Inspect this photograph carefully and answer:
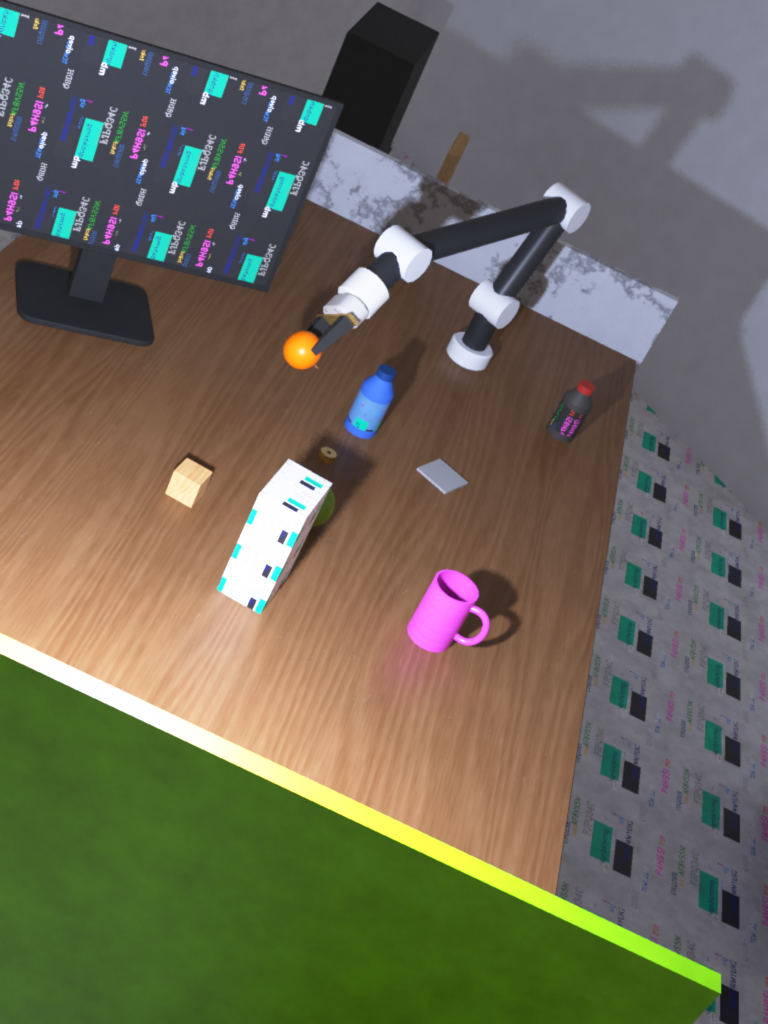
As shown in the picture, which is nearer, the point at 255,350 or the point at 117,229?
the point at 117,229

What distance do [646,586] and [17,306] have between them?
7.561 feet

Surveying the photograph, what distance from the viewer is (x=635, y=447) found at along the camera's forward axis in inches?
182.76

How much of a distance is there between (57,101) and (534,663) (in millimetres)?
1067

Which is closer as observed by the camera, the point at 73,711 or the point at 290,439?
the point at 73,711

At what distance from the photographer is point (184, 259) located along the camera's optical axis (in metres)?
2.278

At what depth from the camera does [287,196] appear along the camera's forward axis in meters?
2.243

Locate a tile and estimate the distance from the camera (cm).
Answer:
[442, 476], 232.6 cm

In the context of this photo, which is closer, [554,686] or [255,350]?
[554,686]

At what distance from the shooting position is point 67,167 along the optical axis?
213.1 cm

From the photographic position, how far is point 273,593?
1.918 meters

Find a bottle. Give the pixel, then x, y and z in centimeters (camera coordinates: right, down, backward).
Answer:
(571, 412), at (33.6, -17.8, -254.5)

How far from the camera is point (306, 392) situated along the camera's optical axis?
236.6 cm

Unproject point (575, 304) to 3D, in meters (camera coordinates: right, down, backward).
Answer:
(0.396, -0.429, -2.936)

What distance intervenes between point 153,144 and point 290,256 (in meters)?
0.607

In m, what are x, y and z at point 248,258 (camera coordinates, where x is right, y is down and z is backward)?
(-0.220, -0.411, -2.302)

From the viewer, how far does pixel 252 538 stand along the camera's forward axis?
6.035ft

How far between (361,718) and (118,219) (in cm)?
90.2

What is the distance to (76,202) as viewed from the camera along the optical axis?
2172 millimetres
